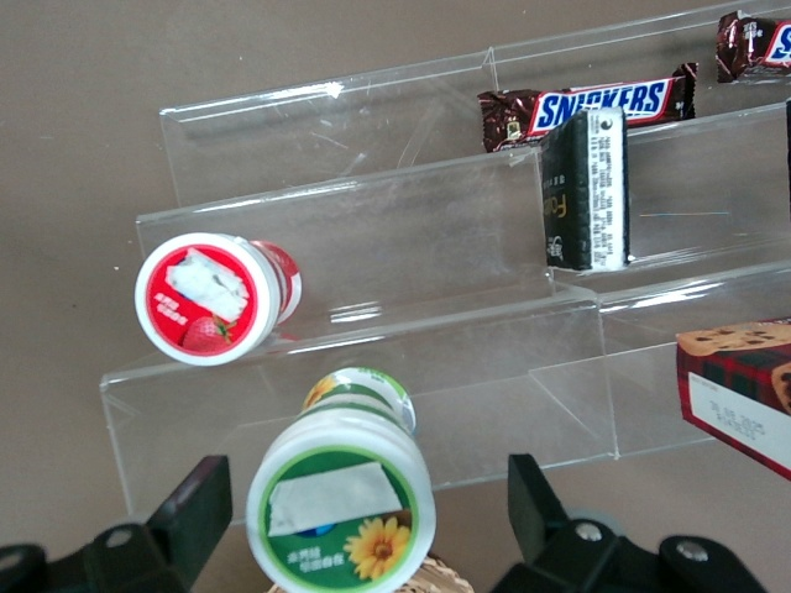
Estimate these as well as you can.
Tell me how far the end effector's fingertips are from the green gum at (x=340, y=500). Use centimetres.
2 centimetres
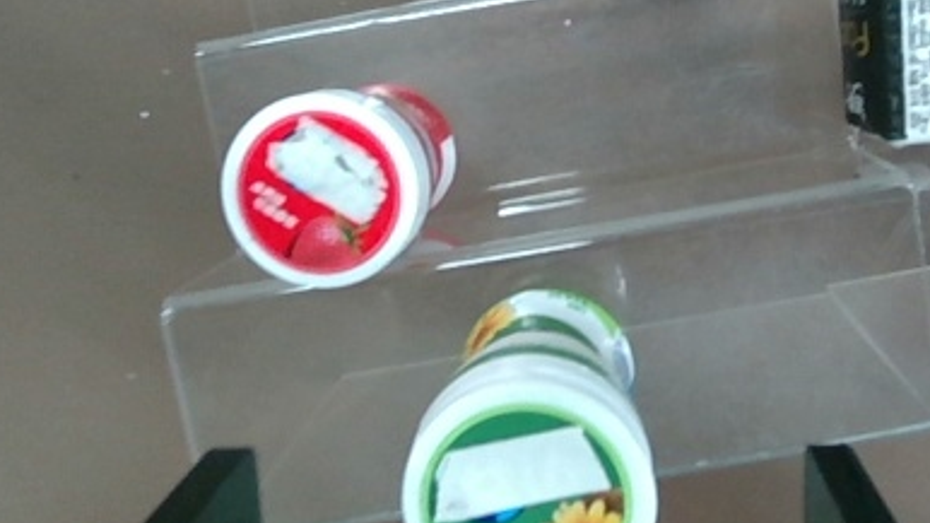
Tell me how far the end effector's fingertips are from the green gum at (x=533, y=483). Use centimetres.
5 centimetres
